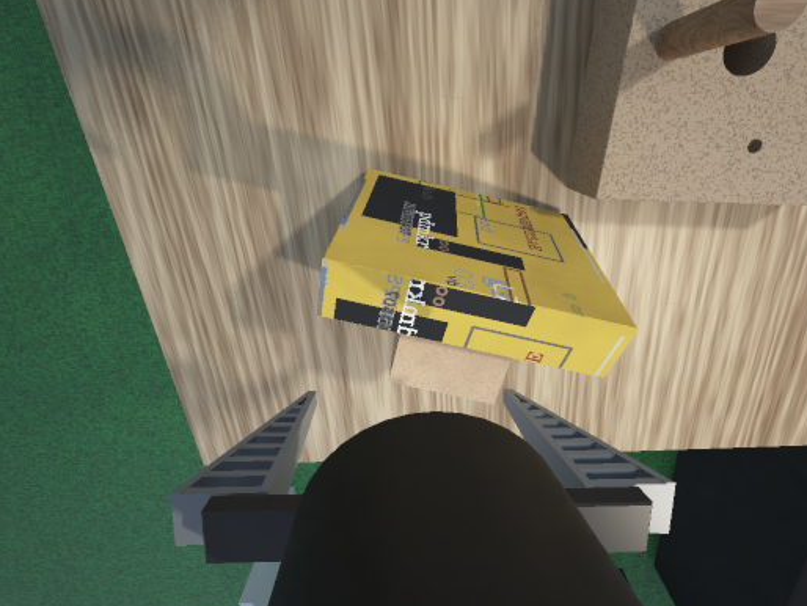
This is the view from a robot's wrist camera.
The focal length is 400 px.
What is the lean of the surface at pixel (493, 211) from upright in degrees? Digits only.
12
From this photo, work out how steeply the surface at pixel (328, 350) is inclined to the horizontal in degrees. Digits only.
0
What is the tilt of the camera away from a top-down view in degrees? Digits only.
24
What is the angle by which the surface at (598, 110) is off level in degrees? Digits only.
90
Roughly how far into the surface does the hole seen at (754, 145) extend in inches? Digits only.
0.2
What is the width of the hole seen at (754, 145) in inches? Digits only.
0.3
